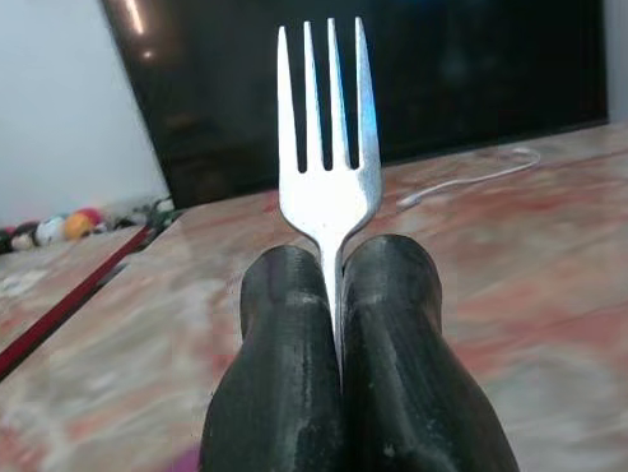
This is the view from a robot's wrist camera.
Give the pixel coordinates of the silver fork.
(329, 199)
